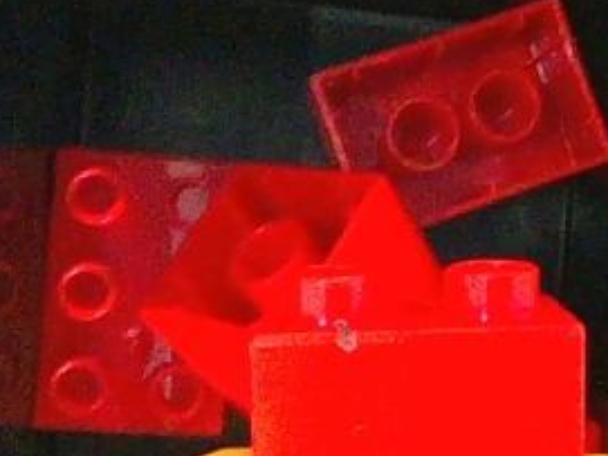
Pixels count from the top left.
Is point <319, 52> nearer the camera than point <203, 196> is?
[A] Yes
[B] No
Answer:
B
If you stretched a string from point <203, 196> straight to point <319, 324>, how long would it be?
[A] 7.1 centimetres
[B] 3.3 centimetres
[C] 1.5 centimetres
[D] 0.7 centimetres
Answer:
A
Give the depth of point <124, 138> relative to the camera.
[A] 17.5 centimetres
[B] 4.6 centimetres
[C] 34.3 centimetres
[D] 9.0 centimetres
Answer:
A
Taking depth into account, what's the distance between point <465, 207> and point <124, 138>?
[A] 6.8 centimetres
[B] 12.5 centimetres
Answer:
A
